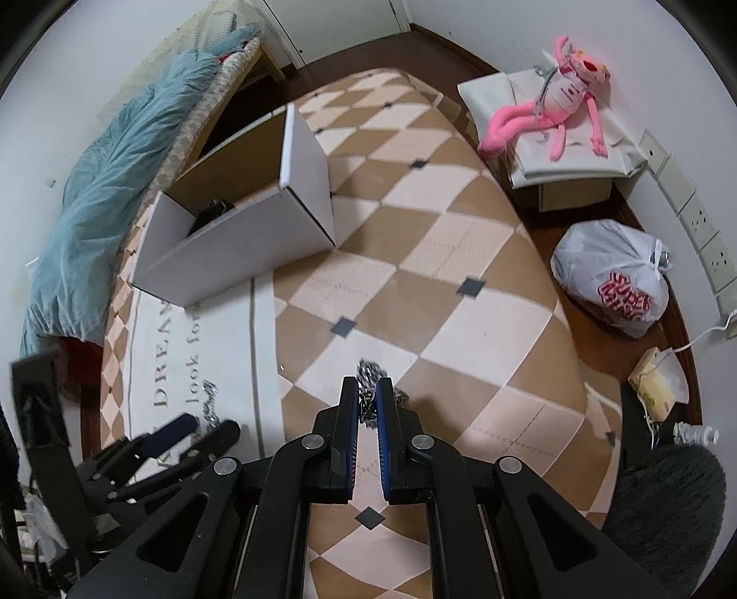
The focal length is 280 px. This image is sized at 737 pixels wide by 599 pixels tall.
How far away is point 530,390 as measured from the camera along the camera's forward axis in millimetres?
122

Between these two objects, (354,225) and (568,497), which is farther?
(354,225)

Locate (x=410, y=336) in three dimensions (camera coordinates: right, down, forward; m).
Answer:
(0.025, 0.013, 0.163)

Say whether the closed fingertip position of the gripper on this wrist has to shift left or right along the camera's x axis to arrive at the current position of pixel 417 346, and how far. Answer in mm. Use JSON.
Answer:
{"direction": "right", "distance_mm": 28}

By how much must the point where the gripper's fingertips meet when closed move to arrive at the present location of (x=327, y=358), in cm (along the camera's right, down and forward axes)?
(-2.5, -0.9, 4.8)

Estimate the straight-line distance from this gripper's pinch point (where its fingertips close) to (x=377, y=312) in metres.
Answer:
0.060

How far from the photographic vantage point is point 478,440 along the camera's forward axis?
0.409 feet

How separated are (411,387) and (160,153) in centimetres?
77.5

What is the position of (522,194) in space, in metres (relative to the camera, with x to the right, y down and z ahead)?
(0.357, -0.274, 0.539)

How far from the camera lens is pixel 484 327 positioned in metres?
0.146

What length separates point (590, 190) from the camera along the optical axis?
0.438 meters

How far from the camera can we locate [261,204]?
14.9 centimetres

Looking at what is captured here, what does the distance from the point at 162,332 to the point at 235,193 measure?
0.561 ft

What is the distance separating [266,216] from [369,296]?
82 millimetres

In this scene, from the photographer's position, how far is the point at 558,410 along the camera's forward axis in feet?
0.369

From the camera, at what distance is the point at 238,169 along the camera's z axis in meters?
0.236

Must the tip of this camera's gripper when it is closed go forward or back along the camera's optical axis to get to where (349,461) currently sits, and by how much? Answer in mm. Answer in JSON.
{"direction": "back", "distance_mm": 59}

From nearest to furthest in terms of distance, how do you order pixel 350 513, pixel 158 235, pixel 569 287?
pixel 350 513
pixel 158 235
pixel 569 287

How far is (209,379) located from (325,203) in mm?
170

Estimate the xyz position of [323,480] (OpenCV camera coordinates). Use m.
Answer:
(-0.011, 0.043, 0.064)

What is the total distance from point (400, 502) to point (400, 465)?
0.034ft

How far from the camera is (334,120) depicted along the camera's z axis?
0.271m

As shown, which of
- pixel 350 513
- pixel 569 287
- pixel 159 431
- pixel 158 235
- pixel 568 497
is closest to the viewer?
pixel 568 497

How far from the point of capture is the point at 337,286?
7.55 inches

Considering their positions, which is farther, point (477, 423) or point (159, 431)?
point (159, 431)

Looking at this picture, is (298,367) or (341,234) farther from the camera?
(341,234)

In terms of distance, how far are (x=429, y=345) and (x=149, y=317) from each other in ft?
1.053
